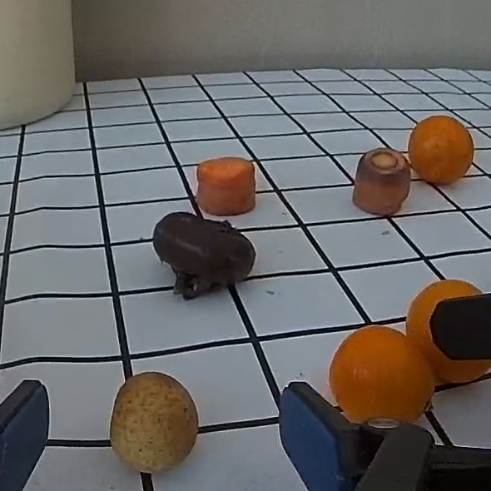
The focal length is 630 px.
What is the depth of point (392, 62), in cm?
58.1
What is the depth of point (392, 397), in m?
0.171
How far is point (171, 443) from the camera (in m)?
0.163
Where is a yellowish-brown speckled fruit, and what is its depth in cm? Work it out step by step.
Pixel: (153, 423)
Endpoints: (142, 471), (166, 375)
Span in the image = sqrt((166 - 142)^2 + (471 - 375)^2) = 99 px
Actual span: about 2.7 cm
Depth = focal length * actual span / span in the image = 630 * 2.7 / 99 = 17.2 cm
